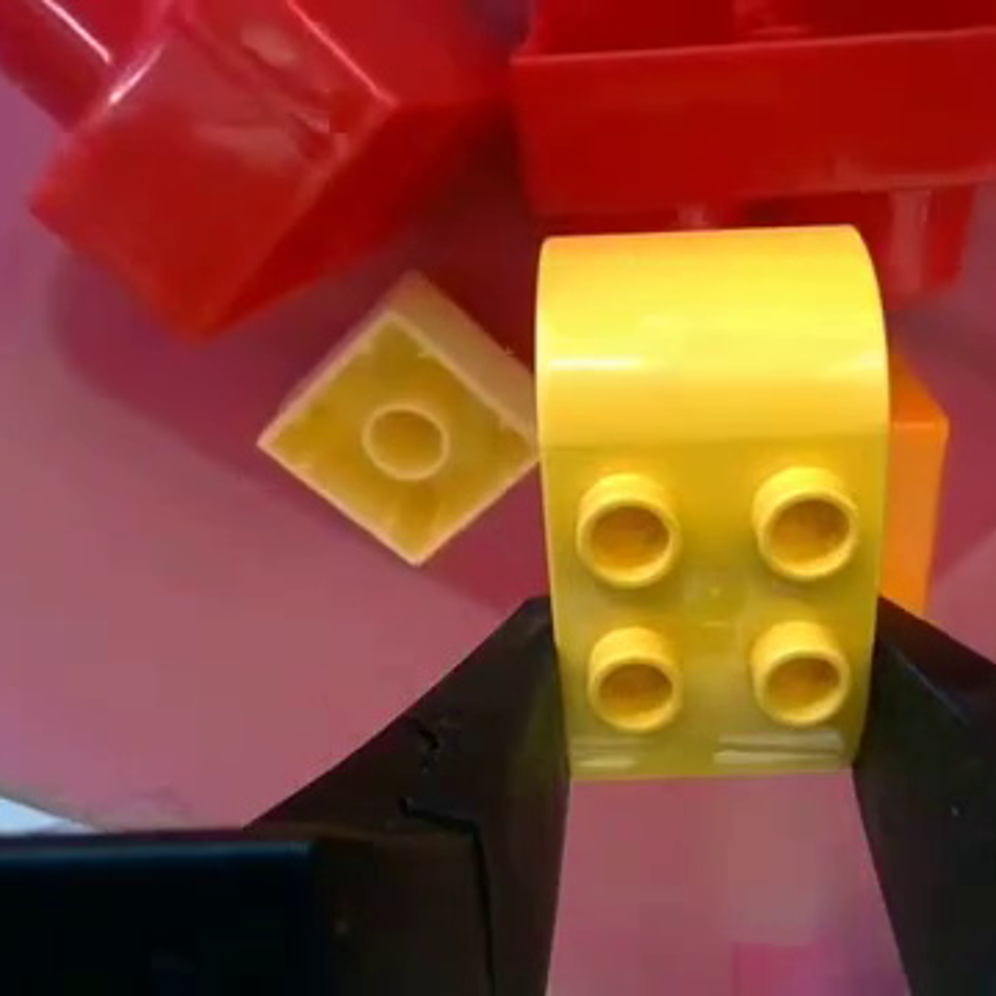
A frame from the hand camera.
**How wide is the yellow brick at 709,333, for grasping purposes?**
That'd be about 3.1 cm.

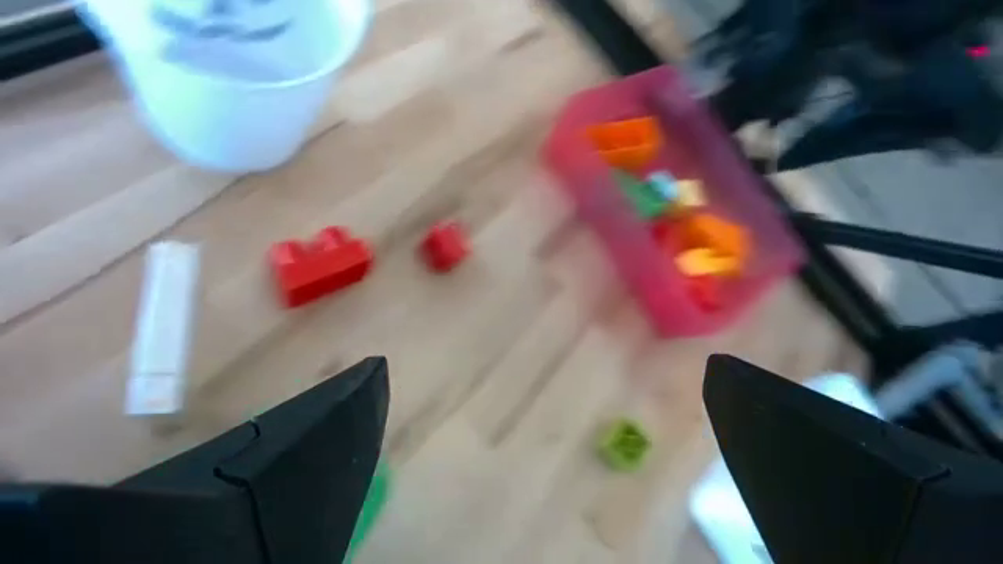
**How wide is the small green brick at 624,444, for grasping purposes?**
That'd be about 4.1 cm.

